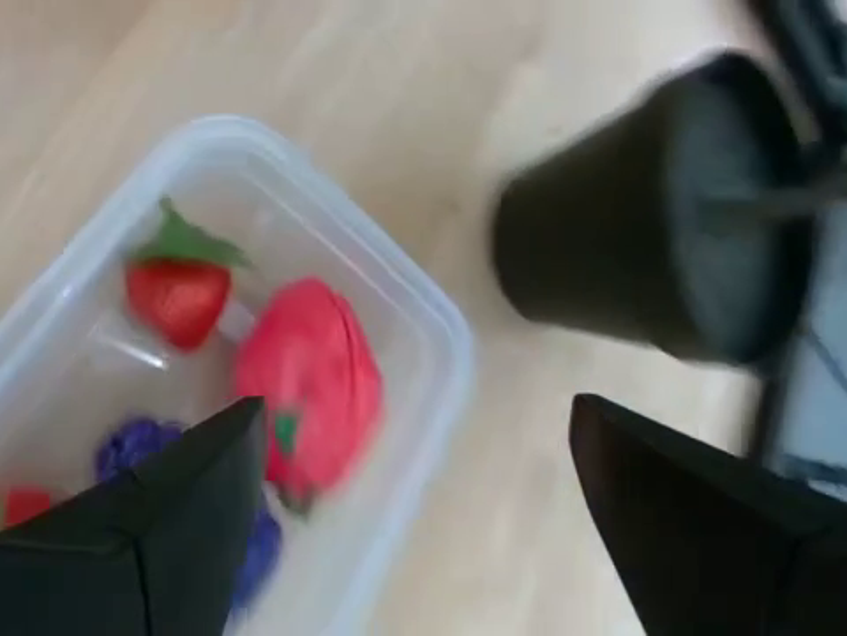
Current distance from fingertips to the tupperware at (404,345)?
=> 14 cm
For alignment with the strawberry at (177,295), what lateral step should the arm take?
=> left: 6 cm
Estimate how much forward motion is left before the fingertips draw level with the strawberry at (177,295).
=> 6 cm
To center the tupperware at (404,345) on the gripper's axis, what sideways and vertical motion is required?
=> right: 1 cm / down: 4 cm
